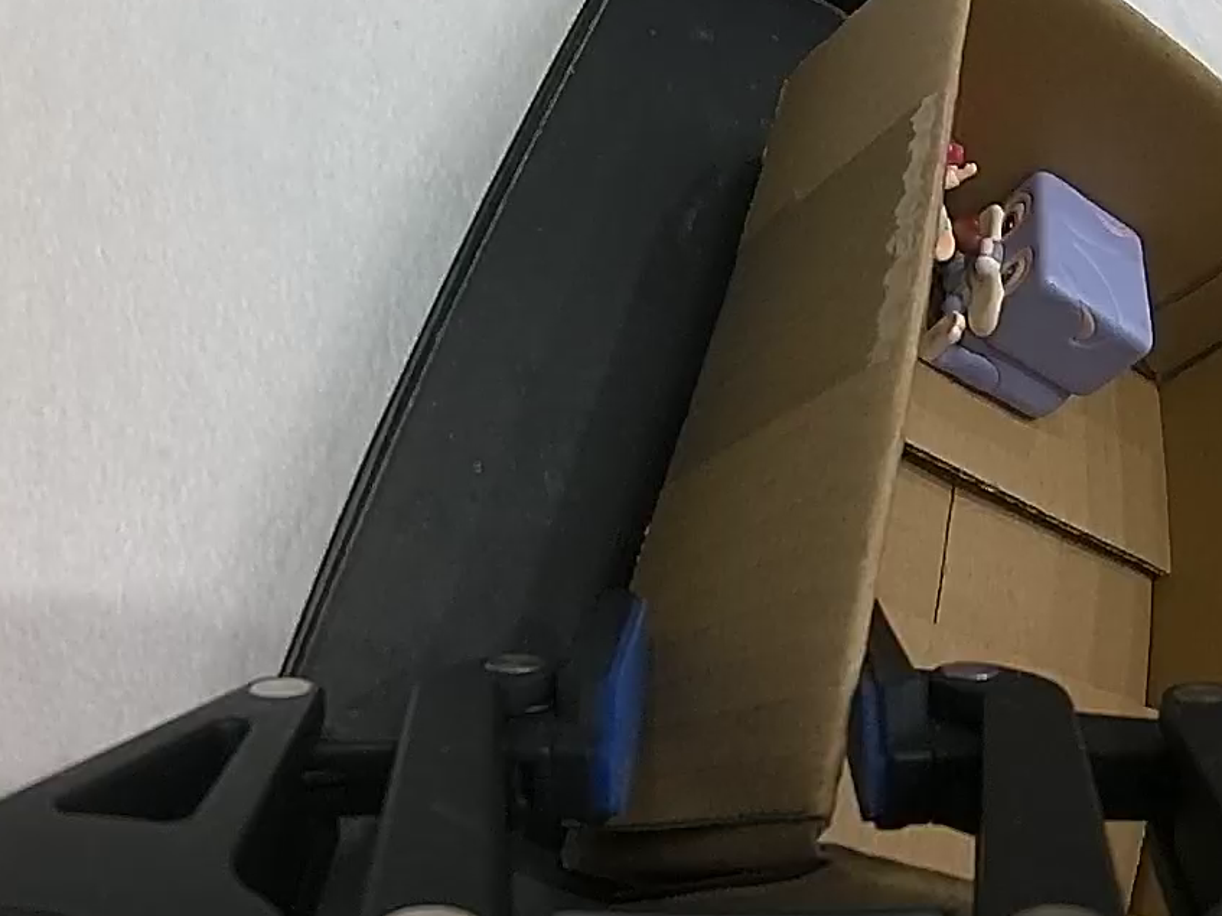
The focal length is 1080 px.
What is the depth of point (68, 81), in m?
0.200
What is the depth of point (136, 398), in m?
0.186
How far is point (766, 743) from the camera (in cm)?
12.8
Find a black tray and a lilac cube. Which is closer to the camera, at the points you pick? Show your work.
Black tray: at (511, 473), depth ≈ 21.9 cm
Lilac cube: at (1072, 323), depth ≈ 25.5 cm
Comparison: 21.9 < 25.5
Closer: black tray
